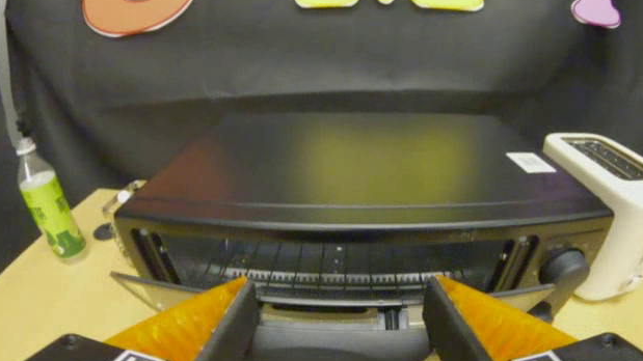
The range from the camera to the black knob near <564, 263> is 0.17 m.
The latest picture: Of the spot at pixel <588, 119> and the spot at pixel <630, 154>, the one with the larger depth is the spot at pixel <588, 119>.
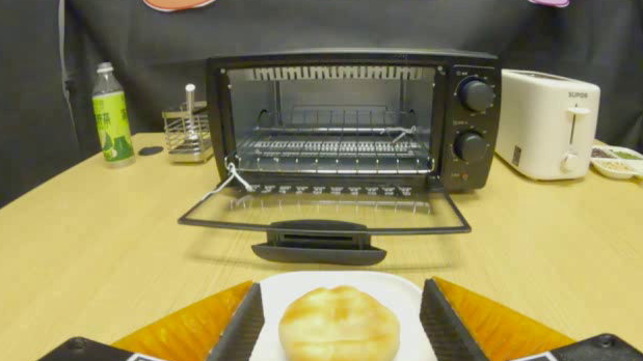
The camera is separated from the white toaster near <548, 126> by 0.38 m.
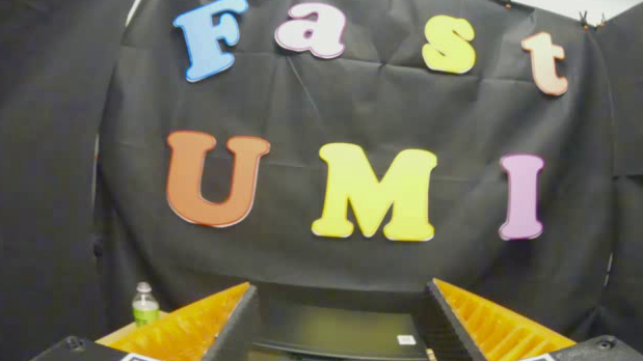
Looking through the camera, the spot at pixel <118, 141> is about 0.93 m away.
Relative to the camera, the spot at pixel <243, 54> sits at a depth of 1.05 m.
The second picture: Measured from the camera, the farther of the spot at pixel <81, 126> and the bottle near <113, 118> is the spot at pixel <81, 126>.
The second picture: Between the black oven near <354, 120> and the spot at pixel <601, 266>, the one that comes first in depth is the spot at pixel <601, 266>.
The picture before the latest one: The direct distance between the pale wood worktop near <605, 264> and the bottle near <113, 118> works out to 0.72 m.
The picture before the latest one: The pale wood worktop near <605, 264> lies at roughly 0.23 m from the camera.
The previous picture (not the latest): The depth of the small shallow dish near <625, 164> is 0.41 m.
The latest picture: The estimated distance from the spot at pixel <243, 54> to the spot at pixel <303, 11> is 0.28 m.
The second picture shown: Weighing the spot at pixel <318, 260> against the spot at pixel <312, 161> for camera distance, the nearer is the spot at pixel <318, 260>.
